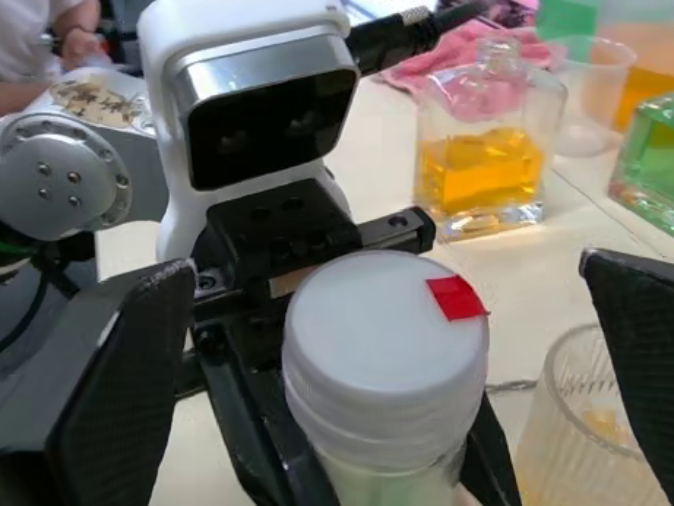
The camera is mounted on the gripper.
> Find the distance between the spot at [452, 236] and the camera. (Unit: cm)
Somewhere near 43 centimetres.
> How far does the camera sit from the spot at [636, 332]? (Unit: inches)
3 inches or so.
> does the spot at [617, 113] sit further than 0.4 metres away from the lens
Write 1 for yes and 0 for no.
1
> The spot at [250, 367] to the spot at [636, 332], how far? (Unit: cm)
Somewhere around 8 centimetres.
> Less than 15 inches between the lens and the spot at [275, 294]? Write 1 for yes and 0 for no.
1
